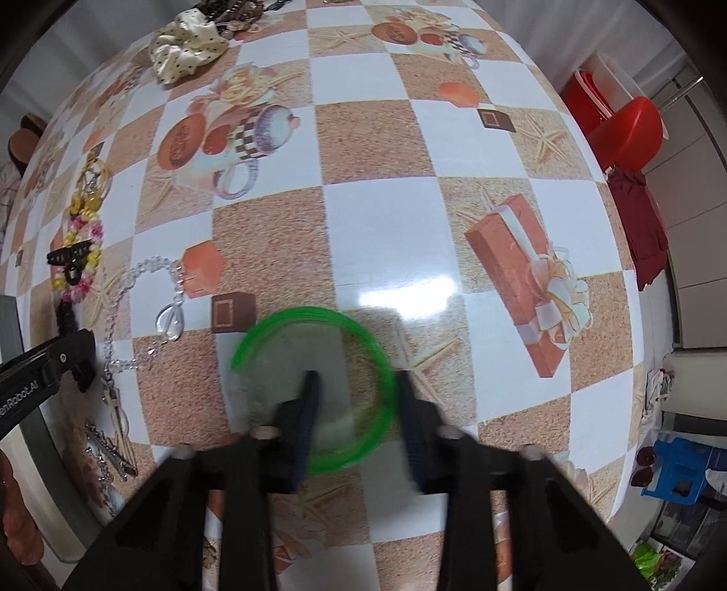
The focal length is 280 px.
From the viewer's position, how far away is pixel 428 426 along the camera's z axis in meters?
0.080

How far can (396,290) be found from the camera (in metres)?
0.132

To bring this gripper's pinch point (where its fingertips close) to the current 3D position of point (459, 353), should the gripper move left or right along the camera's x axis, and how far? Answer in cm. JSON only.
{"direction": "right", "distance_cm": 4.9}

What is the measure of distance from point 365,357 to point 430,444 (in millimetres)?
62

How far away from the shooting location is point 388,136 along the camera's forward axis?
141 millimetres

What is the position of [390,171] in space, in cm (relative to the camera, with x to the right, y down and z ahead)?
(1.8, -7.5, 13.8)

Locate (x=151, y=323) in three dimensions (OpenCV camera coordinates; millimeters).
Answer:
(-119, 8, 130)

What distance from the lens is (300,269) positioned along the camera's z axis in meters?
0.133

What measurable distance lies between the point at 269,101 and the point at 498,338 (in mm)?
206

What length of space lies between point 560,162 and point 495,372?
0.152 m

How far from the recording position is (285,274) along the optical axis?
13.3cm

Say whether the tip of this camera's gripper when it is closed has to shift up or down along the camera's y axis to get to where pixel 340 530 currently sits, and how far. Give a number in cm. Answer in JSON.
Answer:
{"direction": "down", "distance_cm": 8.6}

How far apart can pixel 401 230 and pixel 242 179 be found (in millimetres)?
94

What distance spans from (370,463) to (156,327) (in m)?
0.139

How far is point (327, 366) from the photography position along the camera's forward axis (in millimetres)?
129

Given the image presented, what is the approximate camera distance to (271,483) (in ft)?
0.191

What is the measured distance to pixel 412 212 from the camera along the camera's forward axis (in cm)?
13.6

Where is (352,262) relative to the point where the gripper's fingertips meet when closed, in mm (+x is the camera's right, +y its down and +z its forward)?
(-3, -59, 4)

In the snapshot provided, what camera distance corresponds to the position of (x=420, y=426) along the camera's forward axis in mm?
80

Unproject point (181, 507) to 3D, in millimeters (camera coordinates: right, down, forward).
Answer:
(-39, 44, 41)

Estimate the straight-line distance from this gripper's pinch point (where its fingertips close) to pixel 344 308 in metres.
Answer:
0.037
